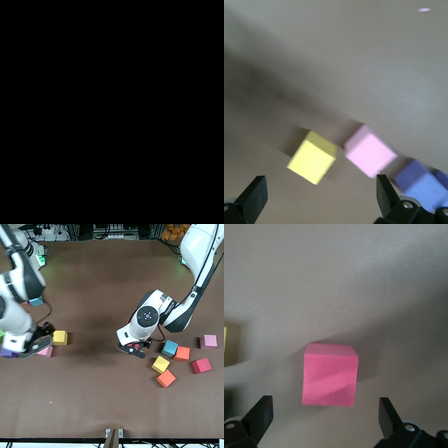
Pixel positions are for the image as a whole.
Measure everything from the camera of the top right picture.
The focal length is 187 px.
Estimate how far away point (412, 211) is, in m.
0.10
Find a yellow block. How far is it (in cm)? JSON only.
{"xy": [312, 157], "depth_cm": 32.1}
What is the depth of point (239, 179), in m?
0.40
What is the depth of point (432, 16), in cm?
33.0
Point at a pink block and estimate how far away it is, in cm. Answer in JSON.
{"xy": [370, 151], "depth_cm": 31.0}
